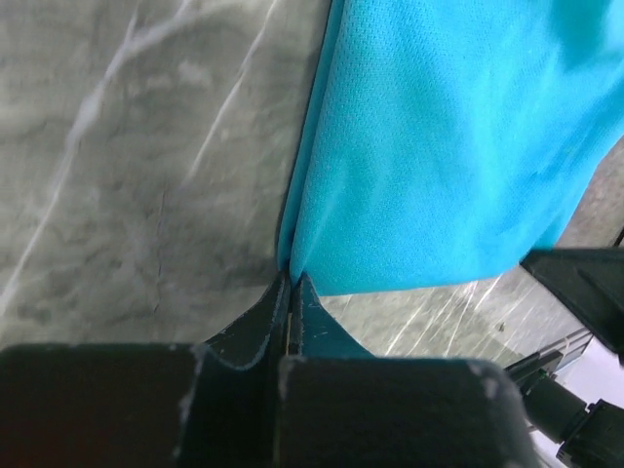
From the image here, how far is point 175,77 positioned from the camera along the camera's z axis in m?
0.098

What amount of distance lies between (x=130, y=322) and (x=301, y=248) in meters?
0.063

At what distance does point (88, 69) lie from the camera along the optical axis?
0.087 meters

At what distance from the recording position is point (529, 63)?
164mm

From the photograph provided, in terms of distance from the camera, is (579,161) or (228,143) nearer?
(228,143)

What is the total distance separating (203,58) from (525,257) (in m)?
0.244

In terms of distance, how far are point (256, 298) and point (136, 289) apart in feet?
0.156

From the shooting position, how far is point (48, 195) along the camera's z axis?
0.306 ft

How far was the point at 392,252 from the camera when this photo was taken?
168 millimetres

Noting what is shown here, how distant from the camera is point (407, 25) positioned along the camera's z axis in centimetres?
12.0

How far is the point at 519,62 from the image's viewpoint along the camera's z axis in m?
0.159

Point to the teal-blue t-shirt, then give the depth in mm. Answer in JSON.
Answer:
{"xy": [439, 146], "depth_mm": 154}

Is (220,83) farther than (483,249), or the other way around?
(483,249)

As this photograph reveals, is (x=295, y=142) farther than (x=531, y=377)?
No

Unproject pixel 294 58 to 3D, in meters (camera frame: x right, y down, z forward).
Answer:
(-0.005, -0.054, 0.115)

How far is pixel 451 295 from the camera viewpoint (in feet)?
0.840

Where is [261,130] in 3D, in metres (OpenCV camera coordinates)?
(-0.015, -0.033, 0.119)

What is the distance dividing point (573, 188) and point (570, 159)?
0.025 m

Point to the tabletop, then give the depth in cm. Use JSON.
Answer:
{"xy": [127, 175], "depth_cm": 10.2}
